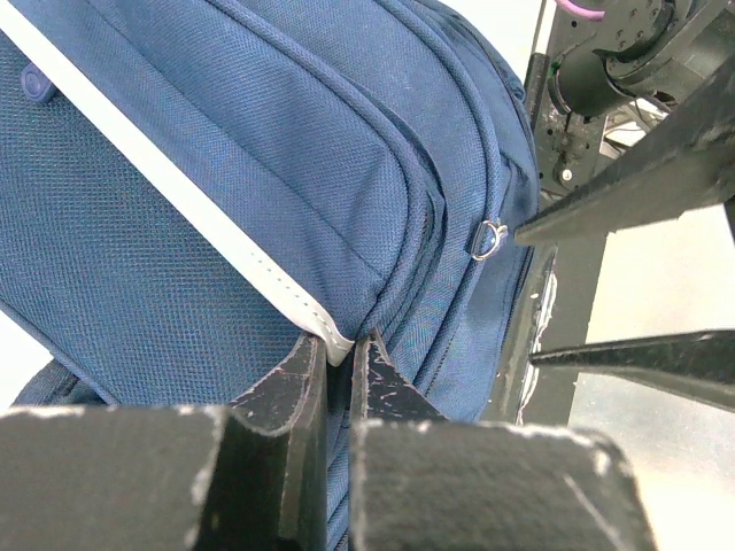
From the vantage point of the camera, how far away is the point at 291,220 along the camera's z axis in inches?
5.21

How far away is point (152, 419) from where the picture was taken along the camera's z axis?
3.4cm

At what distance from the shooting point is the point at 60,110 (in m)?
0.146

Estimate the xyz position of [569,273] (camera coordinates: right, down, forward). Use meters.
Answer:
(0.187, -0.004, 0.412)

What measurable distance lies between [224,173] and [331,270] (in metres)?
0.043

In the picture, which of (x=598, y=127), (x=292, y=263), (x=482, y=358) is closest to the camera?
(x=292, y=263)

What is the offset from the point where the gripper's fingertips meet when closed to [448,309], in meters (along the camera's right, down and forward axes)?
(0.035, -0.007, 0.009)

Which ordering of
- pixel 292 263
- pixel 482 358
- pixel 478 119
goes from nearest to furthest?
pixel 292 263 < pixel 478 119 < pixel 482 358

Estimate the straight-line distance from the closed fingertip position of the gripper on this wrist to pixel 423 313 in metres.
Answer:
0.026

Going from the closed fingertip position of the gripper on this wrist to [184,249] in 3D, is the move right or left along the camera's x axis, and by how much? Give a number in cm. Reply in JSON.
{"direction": "left", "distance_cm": 5.1}

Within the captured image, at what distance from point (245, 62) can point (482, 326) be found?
0.145 meters

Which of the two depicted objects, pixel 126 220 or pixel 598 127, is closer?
pixel 126 220

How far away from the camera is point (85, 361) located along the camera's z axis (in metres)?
0.142

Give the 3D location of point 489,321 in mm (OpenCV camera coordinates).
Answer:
(59, 21, 213)

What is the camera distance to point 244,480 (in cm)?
4.1

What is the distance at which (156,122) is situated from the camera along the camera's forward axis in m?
0.134

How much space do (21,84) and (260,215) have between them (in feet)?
0.303

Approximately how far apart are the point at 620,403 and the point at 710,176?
1.164ft

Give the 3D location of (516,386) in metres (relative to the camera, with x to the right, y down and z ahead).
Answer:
(0.136, 0.097, 0.404)

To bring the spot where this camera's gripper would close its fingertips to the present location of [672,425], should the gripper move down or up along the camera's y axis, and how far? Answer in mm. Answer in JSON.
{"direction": "down", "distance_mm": 131}

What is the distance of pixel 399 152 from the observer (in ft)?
0.443

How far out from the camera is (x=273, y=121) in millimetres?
137

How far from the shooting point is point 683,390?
13.3cm

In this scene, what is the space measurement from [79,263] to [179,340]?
0.042 metres

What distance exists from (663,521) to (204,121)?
1.828 feet

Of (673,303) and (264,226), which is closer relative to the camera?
(264,226)

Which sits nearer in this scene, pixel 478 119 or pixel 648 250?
pixel 478 119
